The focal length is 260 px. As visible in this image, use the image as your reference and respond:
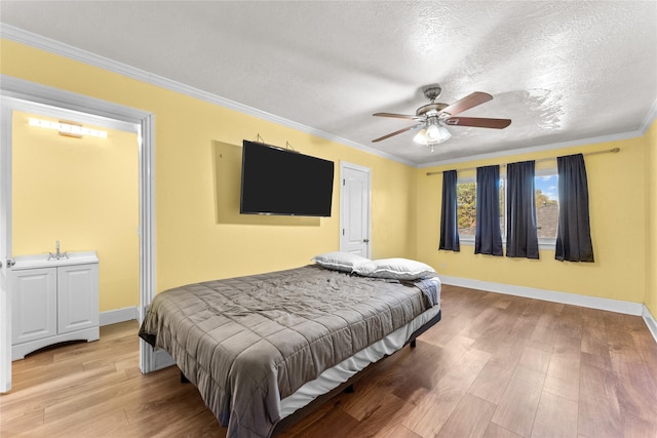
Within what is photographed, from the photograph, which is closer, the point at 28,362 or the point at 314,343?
the point at 314,343

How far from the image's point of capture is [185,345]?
4.97 feet

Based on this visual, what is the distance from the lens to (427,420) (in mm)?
1664

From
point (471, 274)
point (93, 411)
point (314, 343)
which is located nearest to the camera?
point (314, 343)

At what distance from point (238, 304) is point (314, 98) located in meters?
2.07

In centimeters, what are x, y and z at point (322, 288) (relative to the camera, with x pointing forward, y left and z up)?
(230, 5, -61)

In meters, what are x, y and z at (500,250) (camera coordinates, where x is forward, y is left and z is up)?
(4.57, -3.01, -0.56)

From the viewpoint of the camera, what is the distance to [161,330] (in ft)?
6.23

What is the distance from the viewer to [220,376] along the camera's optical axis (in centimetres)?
121

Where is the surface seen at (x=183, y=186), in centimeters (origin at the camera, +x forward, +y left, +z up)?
(245, 136, 31)

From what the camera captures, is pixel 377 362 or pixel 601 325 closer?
pixel 377 362

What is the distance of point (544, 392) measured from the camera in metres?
1.93

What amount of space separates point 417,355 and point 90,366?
2897mm

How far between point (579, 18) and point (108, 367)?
4279 mm

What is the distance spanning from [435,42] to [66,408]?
3504mm

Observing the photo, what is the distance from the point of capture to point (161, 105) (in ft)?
7.66

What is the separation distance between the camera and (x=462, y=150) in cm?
456

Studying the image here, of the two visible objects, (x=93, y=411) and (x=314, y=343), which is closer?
(x=314, y=343)

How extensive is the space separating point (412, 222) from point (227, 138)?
4.14 m

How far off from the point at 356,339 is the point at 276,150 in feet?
7.11

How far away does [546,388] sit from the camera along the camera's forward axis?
6.48ft

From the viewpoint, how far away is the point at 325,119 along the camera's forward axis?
10.6 feet

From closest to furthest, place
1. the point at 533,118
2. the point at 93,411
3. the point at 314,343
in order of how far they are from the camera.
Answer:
1. the point at 314,343
2. the point at 93,411
3. the point at 533,118
